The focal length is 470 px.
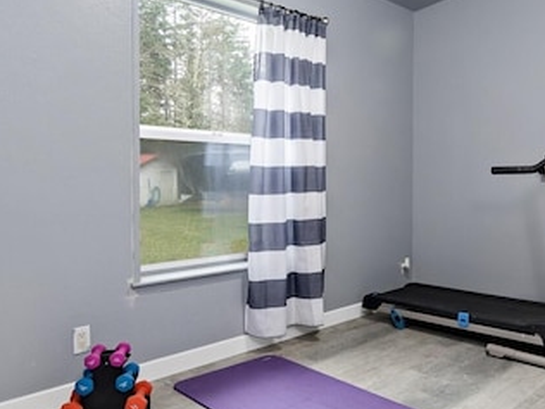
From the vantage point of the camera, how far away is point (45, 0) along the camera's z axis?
2327 millimetres

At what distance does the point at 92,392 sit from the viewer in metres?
2.20

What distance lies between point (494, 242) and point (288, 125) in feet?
5.66

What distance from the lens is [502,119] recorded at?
3.14 m

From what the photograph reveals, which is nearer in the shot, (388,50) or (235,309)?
(235,309)

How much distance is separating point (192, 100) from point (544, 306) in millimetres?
2532

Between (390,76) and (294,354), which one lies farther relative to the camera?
(390,76)

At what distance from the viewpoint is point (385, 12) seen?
143 inches

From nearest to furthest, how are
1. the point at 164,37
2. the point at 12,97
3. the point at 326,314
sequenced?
the point at 12,97
the point at 164,37
the point at 326,314

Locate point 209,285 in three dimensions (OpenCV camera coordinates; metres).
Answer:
(-0.33, 0.46, 2.86)

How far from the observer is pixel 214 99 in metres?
2.94

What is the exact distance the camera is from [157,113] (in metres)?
2.74

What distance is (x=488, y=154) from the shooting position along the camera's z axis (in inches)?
128

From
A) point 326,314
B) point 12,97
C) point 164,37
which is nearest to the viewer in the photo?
point 12,97

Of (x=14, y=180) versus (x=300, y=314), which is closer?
(x=14, y=180)

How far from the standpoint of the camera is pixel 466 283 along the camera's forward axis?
344cm

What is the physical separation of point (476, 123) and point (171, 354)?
2.58 metres

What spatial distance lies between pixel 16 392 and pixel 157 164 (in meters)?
1.20

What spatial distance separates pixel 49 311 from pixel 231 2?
6.23 ft

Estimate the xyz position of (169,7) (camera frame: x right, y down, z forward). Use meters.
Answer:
(-0.55, -1.11, 2.76)

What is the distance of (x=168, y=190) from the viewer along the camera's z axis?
280 cm

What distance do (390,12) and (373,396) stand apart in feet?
9.51

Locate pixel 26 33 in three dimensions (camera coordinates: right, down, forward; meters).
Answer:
(-1.04, -0.76, 2.29)
